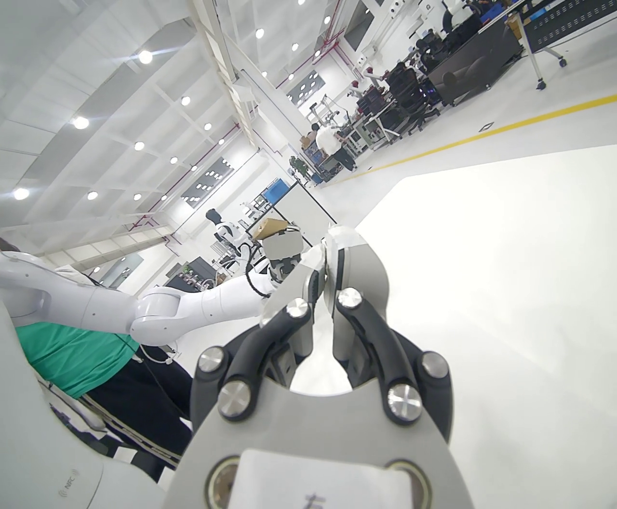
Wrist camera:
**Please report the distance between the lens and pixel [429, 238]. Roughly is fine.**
Somewhere near 0.4 metres.

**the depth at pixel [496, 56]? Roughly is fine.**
2.8 metres or so.

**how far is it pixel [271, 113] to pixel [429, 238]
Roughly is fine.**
Straight line: 5.5 metres.

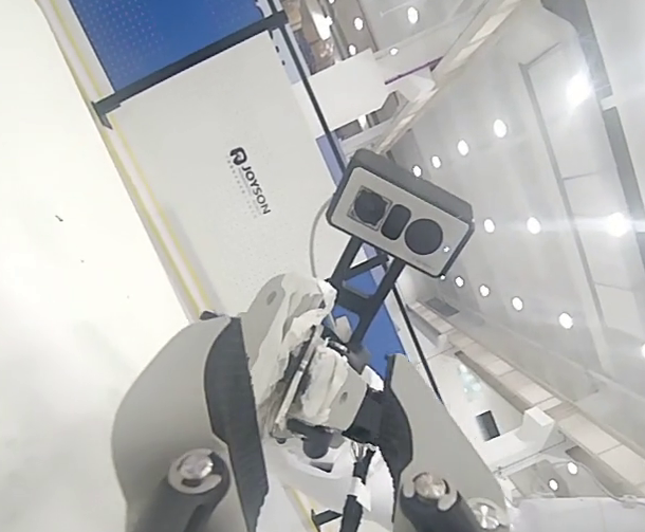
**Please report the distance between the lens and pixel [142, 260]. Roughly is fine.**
Somewhere near 0.6 metres.

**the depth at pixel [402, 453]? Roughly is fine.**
0.1 metres or so.

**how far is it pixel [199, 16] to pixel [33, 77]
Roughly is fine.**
Straight line: 2.7 metres.

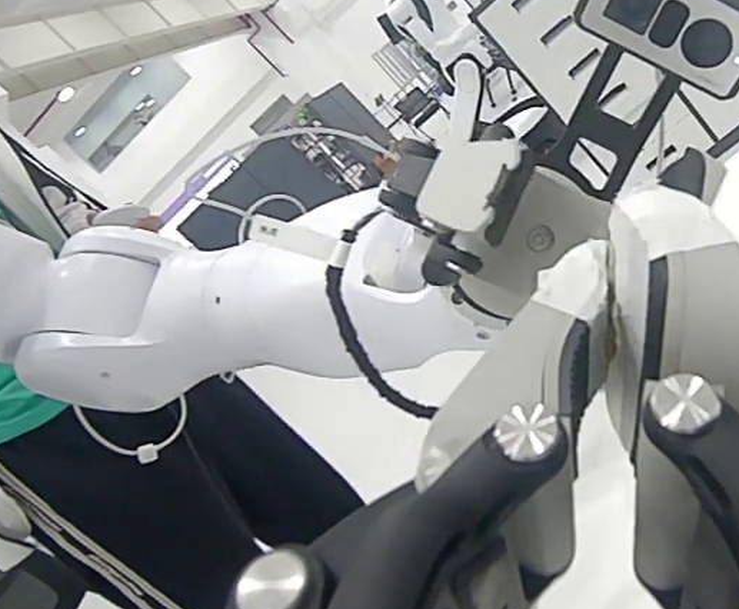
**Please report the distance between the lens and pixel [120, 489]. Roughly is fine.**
Somewhere near 1.0 metres.

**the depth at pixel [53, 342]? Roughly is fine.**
0.5 metres or so.

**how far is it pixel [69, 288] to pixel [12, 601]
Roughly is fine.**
Straight line: 1.6 metres.

